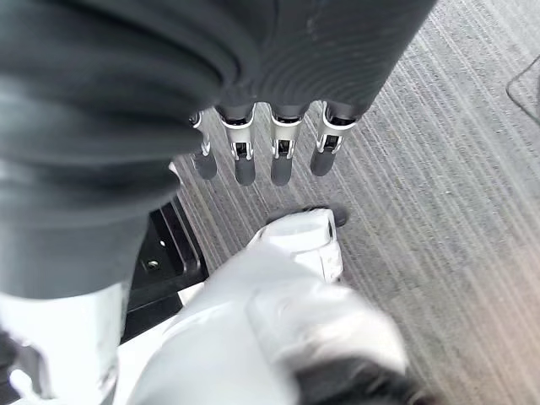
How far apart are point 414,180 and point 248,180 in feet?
1.807

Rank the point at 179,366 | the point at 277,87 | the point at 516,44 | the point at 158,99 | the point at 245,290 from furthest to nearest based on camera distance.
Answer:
1. the point at 516,44
2. the point at 245,290
3. the point at 179,366
4. the point at 277,87
5. the point at 158,99

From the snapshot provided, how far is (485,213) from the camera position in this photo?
1.922 feet

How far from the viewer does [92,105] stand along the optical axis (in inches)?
1.77

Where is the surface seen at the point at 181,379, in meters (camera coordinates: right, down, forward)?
(-0.040, 0.087, 0.143)

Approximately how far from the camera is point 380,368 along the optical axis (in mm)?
156

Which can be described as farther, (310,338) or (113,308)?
(310,338)

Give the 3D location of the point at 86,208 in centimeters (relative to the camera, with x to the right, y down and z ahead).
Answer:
(-3.3, -0.1, 5.1)

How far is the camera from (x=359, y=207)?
624mm

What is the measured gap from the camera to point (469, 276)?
1.926 ft

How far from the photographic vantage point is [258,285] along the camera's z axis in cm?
20.1

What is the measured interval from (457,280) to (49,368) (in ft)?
2.376

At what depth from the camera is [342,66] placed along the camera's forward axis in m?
0.069

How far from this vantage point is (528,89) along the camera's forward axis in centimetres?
57.3

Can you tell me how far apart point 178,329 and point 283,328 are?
6.8 centimetres

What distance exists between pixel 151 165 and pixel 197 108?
0.054ft

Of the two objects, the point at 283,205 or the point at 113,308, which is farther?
the point at 283,205

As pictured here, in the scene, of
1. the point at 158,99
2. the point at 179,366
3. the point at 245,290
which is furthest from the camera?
the point at 245,290

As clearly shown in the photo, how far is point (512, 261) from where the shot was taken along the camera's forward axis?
22.67 inches

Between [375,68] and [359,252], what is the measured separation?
600 mm

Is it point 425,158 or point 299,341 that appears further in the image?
point 425,158

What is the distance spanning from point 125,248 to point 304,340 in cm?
13.0

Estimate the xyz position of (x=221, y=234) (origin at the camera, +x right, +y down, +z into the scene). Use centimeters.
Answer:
(-9.1, 5.0, 67.6)
